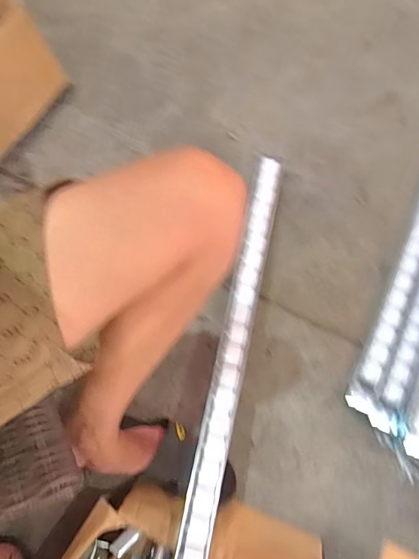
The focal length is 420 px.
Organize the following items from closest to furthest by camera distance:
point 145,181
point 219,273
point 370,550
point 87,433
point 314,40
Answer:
1. point 145,181
2. point 219,273
3. point 87,433
4. point 370,550
5. point 314,40

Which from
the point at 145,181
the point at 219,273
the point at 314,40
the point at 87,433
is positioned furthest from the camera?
the point at 314,40

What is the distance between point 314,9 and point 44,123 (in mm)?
676

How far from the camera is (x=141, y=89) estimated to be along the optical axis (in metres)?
0.969

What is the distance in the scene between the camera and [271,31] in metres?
1.040

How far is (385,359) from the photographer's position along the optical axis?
70.9 centimetres

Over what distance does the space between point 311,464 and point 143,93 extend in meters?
0.822

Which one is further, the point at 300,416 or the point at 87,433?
the point at 300,416

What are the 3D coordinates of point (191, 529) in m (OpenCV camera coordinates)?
(-0.024, 0.326, 0.503)

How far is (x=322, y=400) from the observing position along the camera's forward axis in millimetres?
708

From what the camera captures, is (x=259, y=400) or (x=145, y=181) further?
(x=259, y=400)

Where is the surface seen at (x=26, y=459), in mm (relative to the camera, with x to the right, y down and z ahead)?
(-213, 210, 459)

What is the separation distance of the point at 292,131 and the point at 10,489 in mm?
821

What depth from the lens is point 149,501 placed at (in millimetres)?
551

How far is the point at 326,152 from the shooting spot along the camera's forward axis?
915 millimetres

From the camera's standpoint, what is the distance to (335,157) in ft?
2.994

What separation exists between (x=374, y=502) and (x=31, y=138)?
937 millimetres

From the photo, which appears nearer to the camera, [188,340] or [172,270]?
[172,270]

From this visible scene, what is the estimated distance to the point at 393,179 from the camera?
2.903 feet

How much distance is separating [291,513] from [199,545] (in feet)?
0.653

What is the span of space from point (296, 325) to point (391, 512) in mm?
347

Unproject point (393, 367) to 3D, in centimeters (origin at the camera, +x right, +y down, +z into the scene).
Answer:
(31.5, 15.5, 70.7)

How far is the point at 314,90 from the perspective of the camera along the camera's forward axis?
98.4cm
